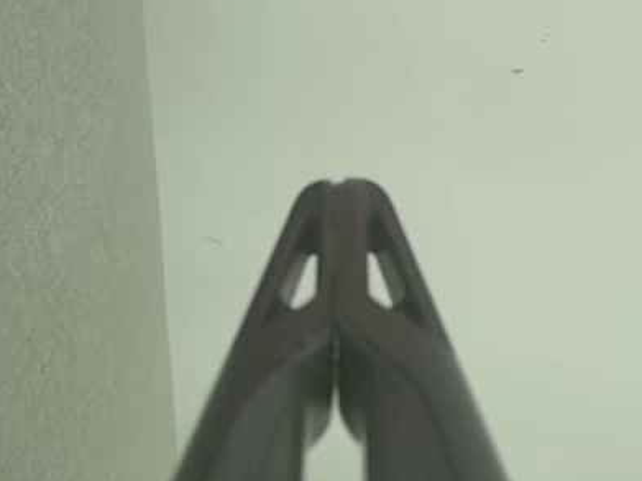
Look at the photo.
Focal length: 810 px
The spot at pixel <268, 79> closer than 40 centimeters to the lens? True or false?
False.
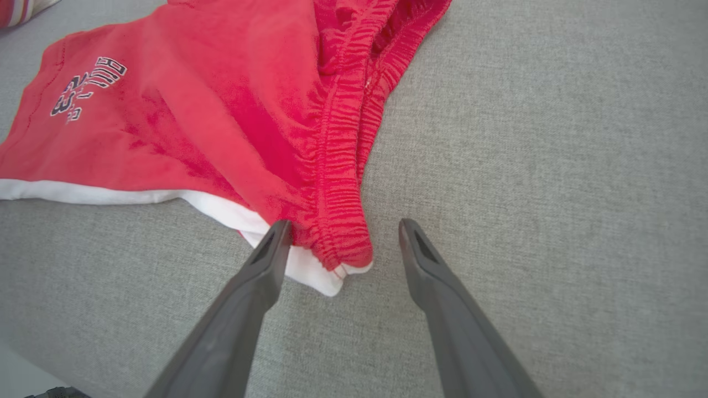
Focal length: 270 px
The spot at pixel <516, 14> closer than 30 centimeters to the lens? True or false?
True.
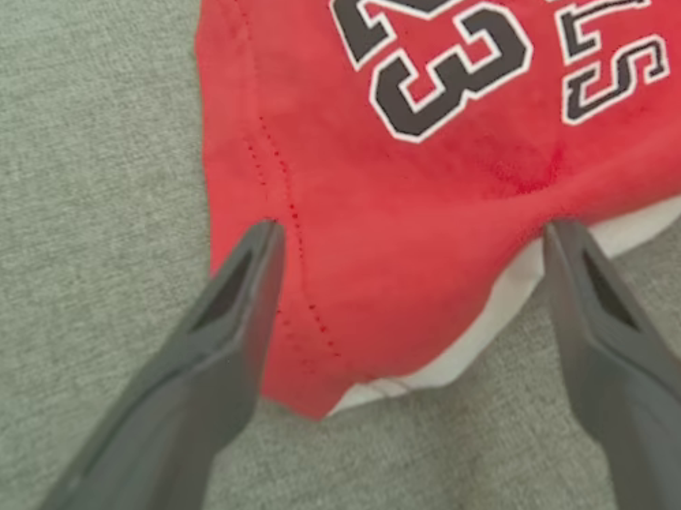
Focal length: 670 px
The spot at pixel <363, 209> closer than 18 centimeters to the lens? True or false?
True.
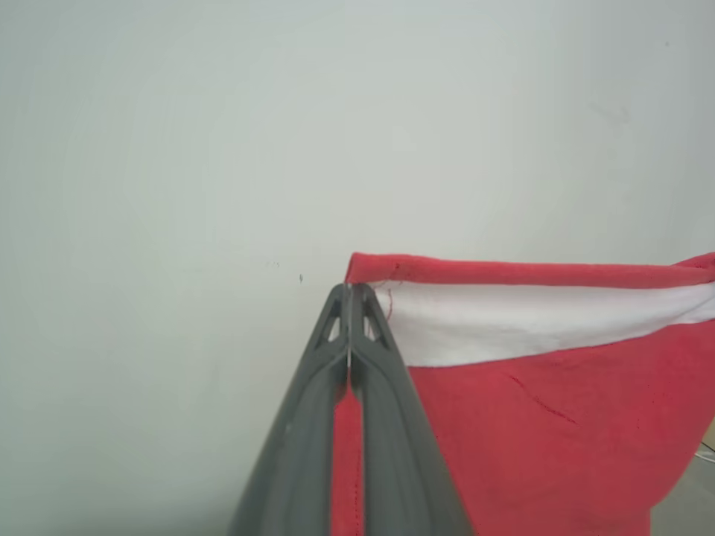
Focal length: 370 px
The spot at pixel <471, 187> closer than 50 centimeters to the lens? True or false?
True.
